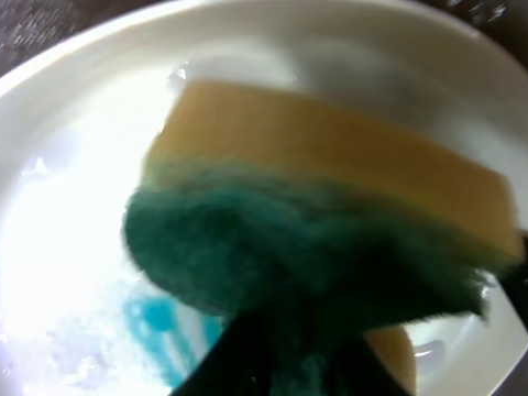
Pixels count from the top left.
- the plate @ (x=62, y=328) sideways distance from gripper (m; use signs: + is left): +0.06
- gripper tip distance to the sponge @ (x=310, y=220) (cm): 4
